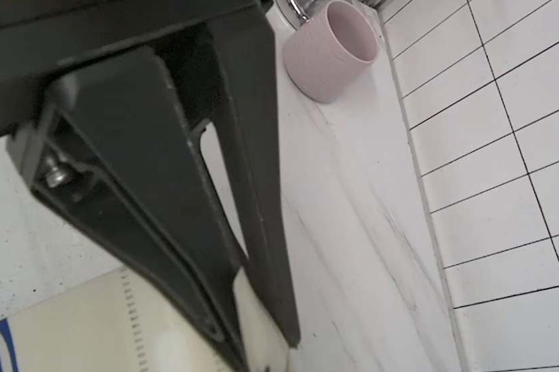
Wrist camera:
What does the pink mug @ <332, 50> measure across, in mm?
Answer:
127 mm.
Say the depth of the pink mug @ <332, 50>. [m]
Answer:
0.544 m.
